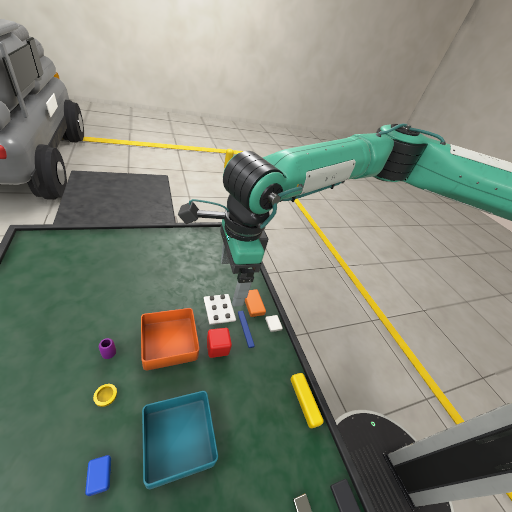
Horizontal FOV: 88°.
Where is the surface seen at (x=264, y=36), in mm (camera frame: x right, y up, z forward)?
(143, 3683, 4387)

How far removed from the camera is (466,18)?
515.5 cm

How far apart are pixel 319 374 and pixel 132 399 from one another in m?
1.364

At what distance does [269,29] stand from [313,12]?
796 mm

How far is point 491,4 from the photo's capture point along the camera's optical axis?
4778mm

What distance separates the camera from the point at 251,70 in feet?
15.322

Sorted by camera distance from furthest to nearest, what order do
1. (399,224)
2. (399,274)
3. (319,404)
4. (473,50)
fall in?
1. (473,50)
2. (399,224)
3. (399,274)
4. (319,404)

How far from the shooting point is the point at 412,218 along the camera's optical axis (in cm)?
365.1

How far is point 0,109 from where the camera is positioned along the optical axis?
71.65 inches

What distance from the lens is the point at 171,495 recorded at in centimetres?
47.6

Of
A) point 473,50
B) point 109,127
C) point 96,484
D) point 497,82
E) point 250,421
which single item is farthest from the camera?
point 473,50

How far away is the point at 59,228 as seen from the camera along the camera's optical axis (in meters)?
0.880

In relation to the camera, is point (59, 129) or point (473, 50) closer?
point (59, 129)

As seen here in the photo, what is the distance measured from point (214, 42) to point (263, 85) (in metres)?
1.079

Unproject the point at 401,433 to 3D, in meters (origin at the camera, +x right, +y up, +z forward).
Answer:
(0.696, -0.849, 1.251)

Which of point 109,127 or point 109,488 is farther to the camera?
point 109,127

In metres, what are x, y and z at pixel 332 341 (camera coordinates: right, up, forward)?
(0.549, -0.613, 1.875)

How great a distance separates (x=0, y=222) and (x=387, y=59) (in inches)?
265.37

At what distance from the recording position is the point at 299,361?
0.723 metres

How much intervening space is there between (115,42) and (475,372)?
583.0cm

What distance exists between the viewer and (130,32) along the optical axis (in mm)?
3865

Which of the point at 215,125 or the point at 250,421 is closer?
the point at 250,421

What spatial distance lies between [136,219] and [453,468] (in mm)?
1667
